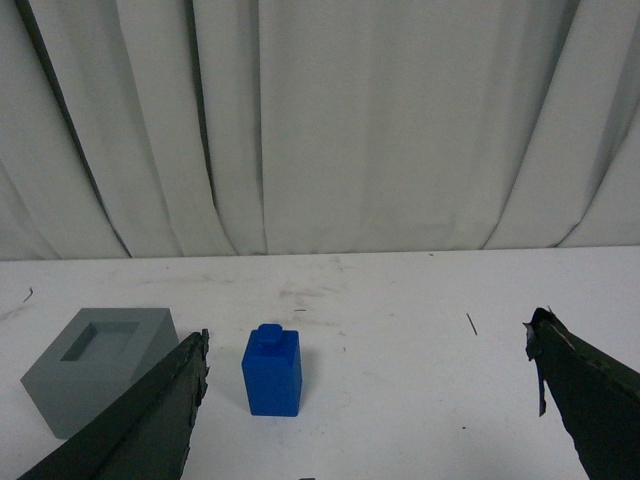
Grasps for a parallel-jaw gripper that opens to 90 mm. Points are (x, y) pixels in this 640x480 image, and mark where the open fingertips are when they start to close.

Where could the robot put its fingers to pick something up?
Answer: [[235, 381], [305, 340]]

